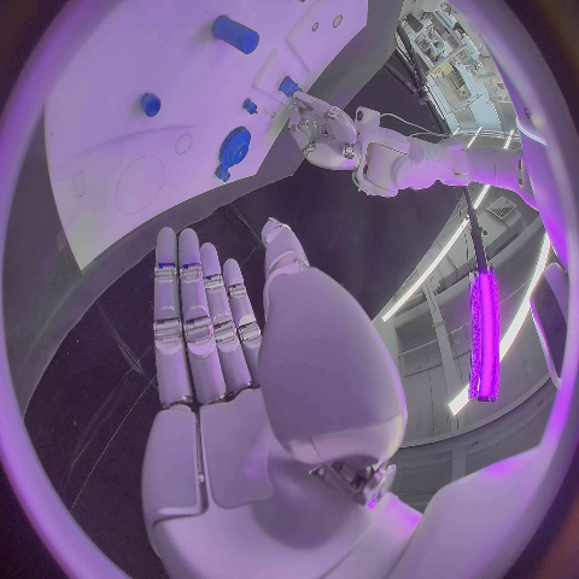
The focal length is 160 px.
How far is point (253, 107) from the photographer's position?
0.17 metres

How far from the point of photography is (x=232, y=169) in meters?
0.28

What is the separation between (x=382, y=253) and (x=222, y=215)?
1.07 metres

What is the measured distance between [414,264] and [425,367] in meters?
1.94

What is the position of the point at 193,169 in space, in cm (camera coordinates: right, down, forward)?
(-13.1, -13.8, 19.0)

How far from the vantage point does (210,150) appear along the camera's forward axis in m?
0.19

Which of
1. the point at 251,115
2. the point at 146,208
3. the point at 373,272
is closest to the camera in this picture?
the point at 146,208

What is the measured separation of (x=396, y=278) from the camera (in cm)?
110.5

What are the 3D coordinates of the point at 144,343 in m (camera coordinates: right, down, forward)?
(-0.597, 0.186, 0.526)

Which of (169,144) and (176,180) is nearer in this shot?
(169,144)

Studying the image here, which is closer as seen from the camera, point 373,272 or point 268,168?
point 268,168

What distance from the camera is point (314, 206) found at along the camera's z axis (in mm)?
956

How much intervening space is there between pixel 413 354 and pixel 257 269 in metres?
2.73

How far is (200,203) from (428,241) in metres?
1.51

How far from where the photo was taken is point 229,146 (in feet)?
0.67

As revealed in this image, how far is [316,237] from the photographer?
3.377 ft

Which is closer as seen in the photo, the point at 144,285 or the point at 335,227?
the point at 144,285

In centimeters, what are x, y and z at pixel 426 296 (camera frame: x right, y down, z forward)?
(221.7, 9.3, 197.8)

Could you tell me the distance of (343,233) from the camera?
39.78 inches

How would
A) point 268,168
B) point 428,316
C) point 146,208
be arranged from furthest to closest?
point 428,316
point 268,168
point 146,208

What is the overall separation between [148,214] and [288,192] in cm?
87.3

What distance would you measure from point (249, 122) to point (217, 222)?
61.2 cm

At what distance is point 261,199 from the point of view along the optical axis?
91.0 cm
